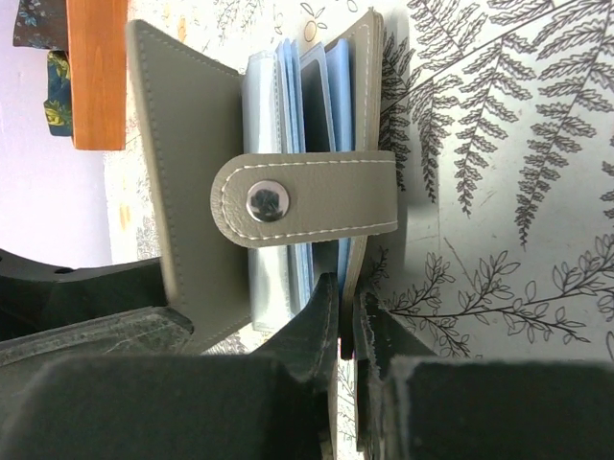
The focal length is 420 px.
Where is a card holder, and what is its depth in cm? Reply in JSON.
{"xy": [337, 186], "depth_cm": 10.4}
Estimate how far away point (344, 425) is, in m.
0.11
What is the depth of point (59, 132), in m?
0.44
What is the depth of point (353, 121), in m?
0.12
